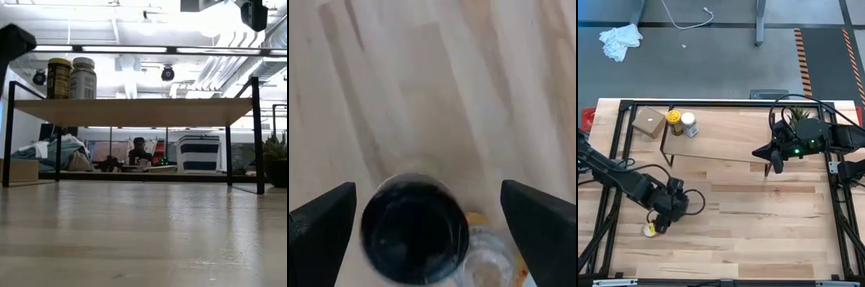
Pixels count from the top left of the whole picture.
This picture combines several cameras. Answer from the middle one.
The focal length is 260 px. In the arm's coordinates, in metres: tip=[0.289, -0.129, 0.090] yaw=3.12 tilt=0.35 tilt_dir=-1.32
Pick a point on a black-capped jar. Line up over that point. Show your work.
Black-capped jar: pixel (415, 229)
Where the gripper would land: (426, 190)
Error right in the picture ≈ -0.004 m
Error up in the picture ≈ -0.013 m
Picture right, in the arm's axes = (cos(yaw), sin(yaw)) = (cos(3.12), sin(3.12)) = (-1.000, 0.022)
Picture up, in the arm's axes = (-sin(yaw), cos(yaw)) = (-0.022, -1.000)
Move = error right * picture right + error up * picture up = -0.004 * (-1.000, 0.022) + (-0.013) * (-0.022, -1.000) = (0.004, 0.013) m
Goal = tip + move = (0.289, -0.129) + (0.004, 0.013) = (0.293, -0.116) m
Length of the move = sqrt(0.004^2 + 0.013^2) = 0.014 m
Lined up before moving (within 0.02 m)? 0.014 < 0.02, so yes
